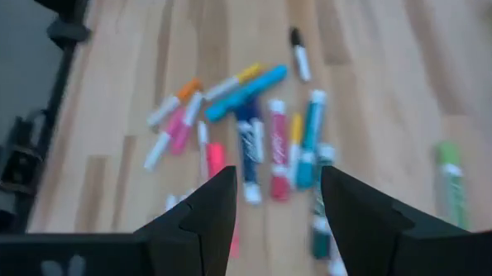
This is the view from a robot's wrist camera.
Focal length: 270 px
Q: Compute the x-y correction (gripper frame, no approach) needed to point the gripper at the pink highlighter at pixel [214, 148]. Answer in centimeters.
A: left: 6 centimeters, down: 8 centimeters
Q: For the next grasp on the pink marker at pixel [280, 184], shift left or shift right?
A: right
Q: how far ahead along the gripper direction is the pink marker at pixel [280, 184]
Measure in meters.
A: 0.16 meters
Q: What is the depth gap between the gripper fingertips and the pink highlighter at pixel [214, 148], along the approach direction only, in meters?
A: 0.19 meters
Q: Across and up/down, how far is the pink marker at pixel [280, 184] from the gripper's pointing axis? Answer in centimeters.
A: right: 2 centimeters, down: 10 centimeters
